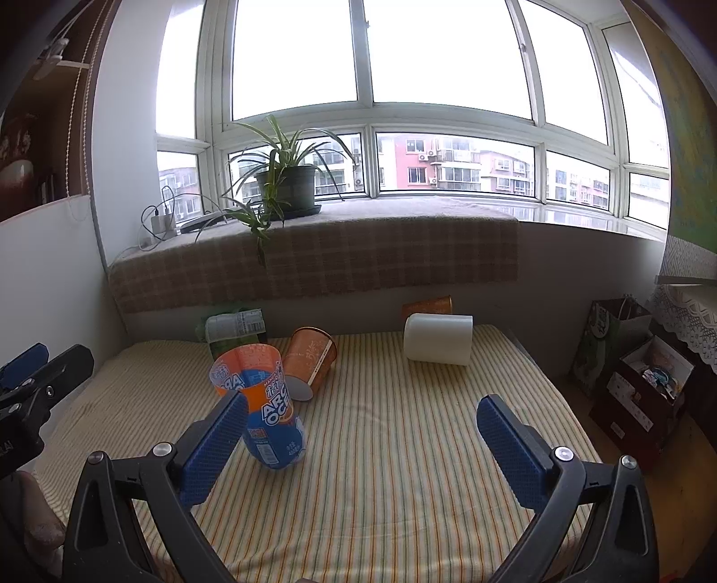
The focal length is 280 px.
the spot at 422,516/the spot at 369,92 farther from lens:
The spot at 369,92
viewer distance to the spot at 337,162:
112 centimetres
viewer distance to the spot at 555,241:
47 centimetres
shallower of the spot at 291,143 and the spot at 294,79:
The spot at 291,143
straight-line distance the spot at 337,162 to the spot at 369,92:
37 centimetres
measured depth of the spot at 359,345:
46 centimetres
